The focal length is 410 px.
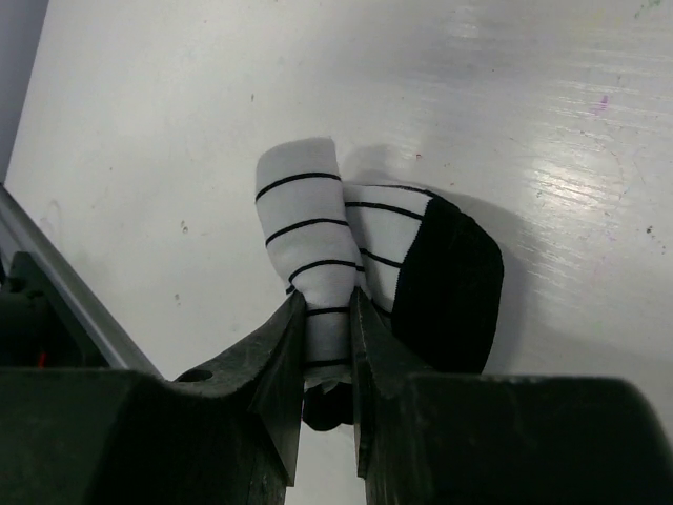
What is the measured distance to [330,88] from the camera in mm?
180

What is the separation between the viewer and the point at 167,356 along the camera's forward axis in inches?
9.35

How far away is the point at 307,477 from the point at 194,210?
0.598 ft

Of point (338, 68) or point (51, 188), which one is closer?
point (338, 68)

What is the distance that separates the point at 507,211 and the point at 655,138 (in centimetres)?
4.2

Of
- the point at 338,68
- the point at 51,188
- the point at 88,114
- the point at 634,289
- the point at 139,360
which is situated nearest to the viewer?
the point at 634,289

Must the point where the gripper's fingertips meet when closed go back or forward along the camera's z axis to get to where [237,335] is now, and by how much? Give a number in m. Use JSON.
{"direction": "forward", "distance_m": 0.052}

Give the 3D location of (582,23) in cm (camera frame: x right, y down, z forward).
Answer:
(7.0, -6.7, 12.1)

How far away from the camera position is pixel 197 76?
0.248 m

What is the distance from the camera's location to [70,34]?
1.312 ft

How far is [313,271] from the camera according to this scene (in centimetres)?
13.5

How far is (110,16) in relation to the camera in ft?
1.123

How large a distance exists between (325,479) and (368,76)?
0.485 feet

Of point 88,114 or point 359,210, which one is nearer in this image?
point 359,210

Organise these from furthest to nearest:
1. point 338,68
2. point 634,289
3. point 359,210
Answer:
point 338,68 > point 359,210 > point 634,289

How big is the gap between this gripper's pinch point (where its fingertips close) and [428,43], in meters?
0.102

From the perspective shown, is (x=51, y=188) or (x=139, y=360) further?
(x=51, y=188)

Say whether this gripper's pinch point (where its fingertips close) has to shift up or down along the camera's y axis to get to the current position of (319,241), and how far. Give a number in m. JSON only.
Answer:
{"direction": "up", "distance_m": 0.021}

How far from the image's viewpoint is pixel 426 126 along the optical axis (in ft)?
0.490

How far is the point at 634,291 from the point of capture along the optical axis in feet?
0.351

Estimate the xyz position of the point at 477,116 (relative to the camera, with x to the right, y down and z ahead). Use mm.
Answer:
(44, -45, 138)

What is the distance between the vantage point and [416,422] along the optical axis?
0.031 meters

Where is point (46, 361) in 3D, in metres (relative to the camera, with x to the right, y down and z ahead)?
(-0.233, 0.087, 0.319)

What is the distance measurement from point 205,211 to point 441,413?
0.712 ft

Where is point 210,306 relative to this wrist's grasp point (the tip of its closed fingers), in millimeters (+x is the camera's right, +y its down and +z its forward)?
(-65, 11, 67)

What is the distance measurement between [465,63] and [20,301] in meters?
0.357

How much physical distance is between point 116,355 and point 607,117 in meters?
0.294
